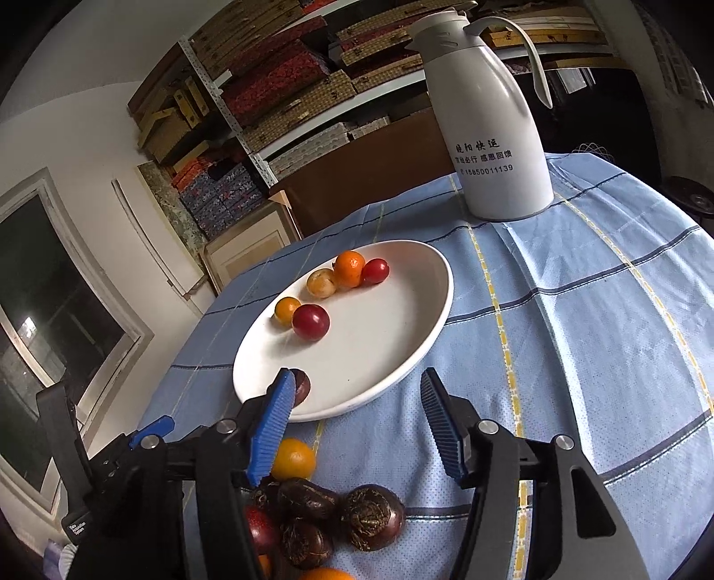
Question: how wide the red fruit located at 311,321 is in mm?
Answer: Around 40 millimetres across.

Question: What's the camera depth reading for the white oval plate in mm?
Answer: 269 millimetres.

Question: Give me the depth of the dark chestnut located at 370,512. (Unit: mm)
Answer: It's 120 millimetres away.

